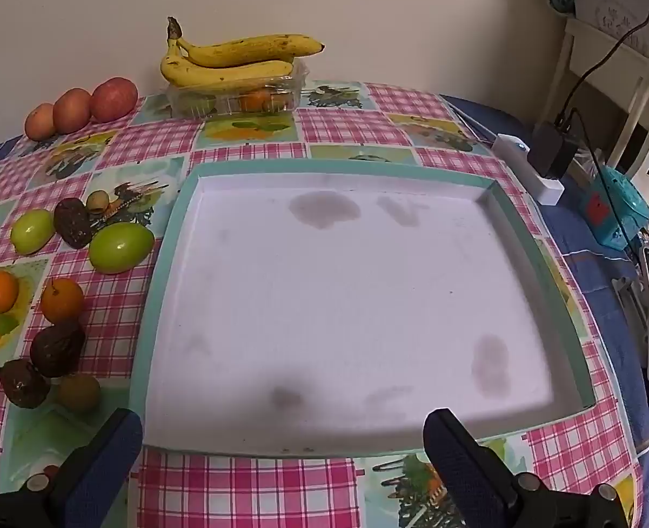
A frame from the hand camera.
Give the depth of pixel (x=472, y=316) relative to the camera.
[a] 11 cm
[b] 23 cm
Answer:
[b]
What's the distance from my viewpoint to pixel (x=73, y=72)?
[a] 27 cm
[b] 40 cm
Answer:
[b]
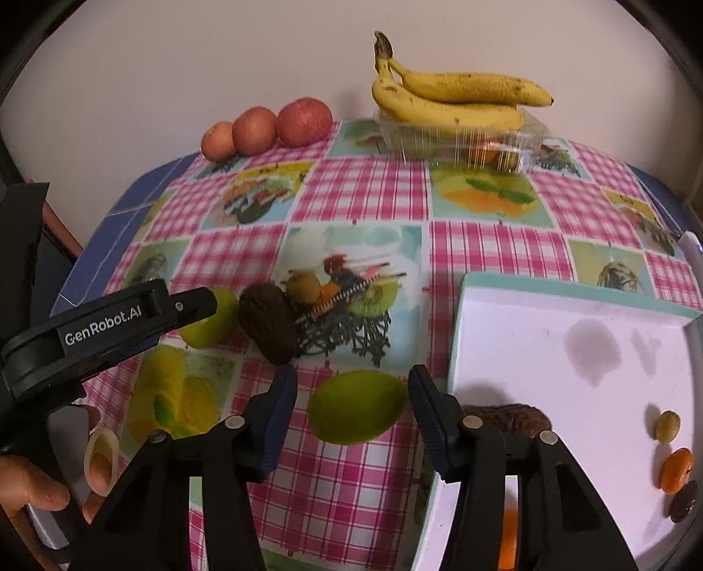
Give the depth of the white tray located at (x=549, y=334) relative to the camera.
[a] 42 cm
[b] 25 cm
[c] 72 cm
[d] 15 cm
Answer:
[d]
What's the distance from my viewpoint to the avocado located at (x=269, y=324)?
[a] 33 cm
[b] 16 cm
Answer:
[b]
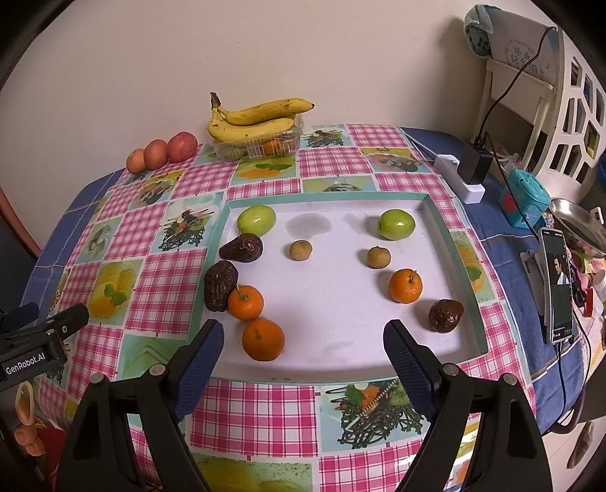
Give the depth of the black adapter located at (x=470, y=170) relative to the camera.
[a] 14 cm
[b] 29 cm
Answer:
[b]
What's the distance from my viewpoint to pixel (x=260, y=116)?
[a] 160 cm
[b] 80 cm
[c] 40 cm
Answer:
[c]
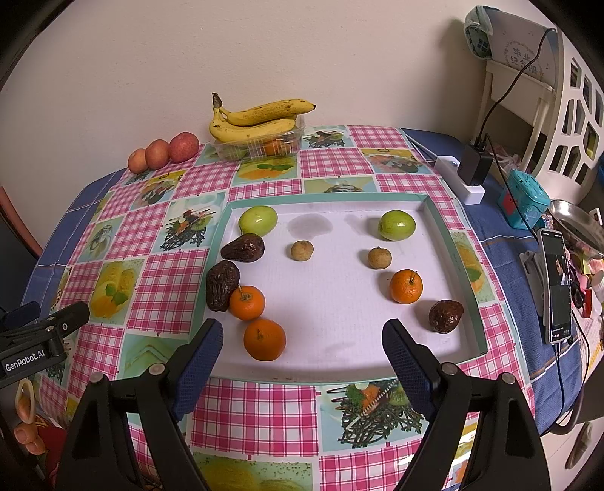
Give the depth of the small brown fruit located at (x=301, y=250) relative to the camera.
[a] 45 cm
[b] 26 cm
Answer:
[b]
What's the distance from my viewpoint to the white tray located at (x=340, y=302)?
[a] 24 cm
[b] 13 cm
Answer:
[a]
